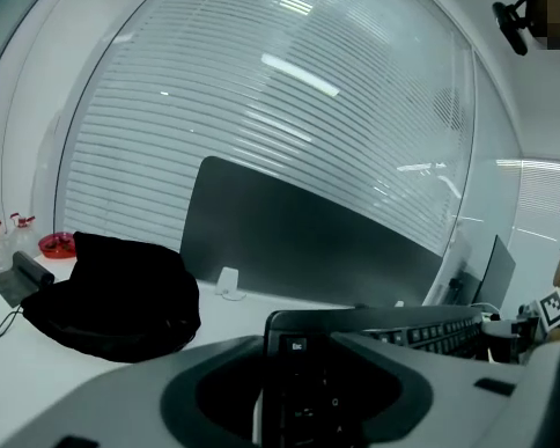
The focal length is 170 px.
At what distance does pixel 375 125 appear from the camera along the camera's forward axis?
0.390 meters

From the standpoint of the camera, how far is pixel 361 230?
362mm

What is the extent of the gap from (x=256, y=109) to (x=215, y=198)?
198 millimetres

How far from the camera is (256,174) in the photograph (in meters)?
0.303

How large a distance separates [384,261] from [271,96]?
46.2 centimetres

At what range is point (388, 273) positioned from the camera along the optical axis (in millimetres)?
403

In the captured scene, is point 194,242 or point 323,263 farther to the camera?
point 323,263

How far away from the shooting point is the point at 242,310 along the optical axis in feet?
0.954

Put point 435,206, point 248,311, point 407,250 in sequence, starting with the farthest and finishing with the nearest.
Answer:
point 435,206 > point 407,250 > point 248,311

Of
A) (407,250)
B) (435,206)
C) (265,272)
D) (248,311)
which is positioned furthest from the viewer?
(435,206)

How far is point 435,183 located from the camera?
0.462m

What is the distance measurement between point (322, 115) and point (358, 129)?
97 mm

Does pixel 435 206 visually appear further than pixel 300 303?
Yes

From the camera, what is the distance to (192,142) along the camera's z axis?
313 mm

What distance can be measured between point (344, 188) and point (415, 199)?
0.270 meters

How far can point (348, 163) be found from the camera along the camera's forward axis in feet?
1.285

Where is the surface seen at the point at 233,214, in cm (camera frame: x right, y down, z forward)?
(-8.3, -1.7, 30.8)

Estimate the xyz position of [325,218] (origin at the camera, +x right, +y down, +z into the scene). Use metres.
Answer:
(0.090, -0.013, 0.341)

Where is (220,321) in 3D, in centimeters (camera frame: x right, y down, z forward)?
(-9.8, 15.2, 24.6)

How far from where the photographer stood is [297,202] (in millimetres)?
325

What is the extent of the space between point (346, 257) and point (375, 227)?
0.323 feet

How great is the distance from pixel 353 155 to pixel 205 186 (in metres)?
0.331

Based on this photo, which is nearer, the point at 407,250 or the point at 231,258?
the point at 231,258
